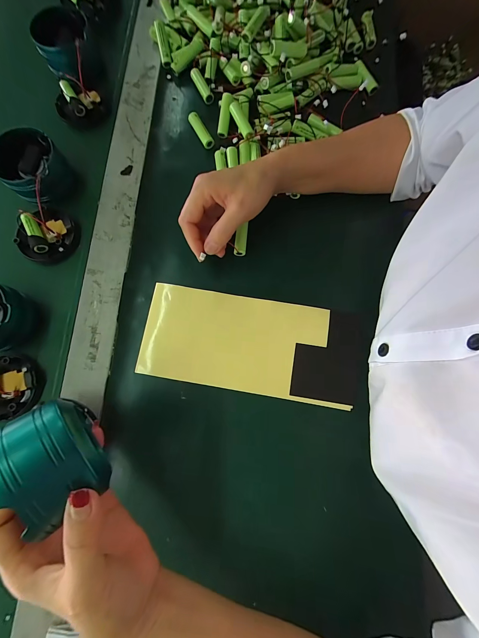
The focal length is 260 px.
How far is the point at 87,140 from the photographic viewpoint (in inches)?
14.57

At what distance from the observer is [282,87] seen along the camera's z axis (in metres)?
0.354

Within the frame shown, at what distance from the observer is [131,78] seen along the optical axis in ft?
1.214

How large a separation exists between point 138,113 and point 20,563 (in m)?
0.477

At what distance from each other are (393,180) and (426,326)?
0.223 metres

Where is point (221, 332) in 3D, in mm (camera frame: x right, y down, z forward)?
(-21, 16, 301)

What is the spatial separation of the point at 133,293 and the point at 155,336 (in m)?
0.061

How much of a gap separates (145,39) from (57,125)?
18.3 centimetres

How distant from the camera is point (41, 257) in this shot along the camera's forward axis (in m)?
0.317

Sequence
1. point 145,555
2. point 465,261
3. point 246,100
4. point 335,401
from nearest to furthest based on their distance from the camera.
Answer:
point 465,261
point 145,555
point 335,401
point 246,100

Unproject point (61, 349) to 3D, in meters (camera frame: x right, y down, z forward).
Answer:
(-0.207, 0.036, 0.302)

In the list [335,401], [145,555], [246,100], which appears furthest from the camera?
[246,100]

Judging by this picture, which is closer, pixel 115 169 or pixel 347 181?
pixel 347 181

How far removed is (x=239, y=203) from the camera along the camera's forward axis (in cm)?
26.0

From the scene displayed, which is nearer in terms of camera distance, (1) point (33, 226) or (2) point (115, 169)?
(1) point (33, 226)

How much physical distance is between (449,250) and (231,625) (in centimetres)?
32.5

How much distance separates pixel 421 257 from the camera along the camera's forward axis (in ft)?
0.703

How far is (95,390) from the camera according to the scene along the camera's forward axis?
0.286 m

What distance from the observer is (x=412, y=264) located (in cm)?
22.1

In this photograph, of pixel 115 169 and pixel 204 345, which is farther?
pixel 115 169

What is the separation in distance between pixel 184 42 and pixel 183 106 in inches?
3.42

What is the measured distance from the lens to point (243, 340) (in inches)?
11.90

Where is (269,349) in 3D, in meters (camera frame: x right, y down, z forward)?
(0.035, 0.035, 0.301)
